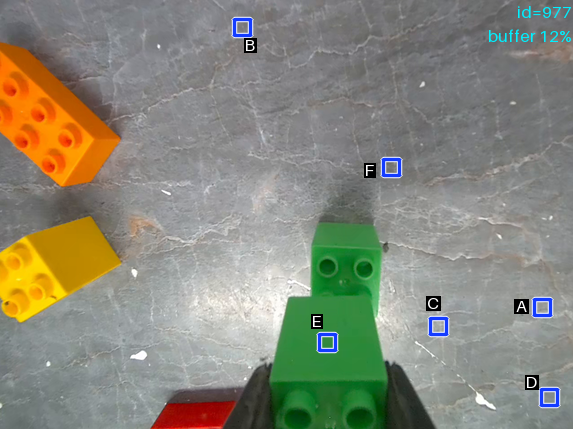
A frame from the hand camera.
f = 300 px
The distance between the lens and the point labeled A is 6.1 inches.
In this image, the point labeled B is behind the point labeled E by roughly 2.4 inches.
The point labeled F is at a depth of 6.1 inches.
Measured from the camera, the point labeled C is 6.7 inches away.
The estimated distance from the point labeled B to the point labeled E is 5.7 inches.
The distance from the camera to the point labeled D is 6.5 inches.
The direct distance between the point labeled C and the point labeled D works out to 3.3 inches.
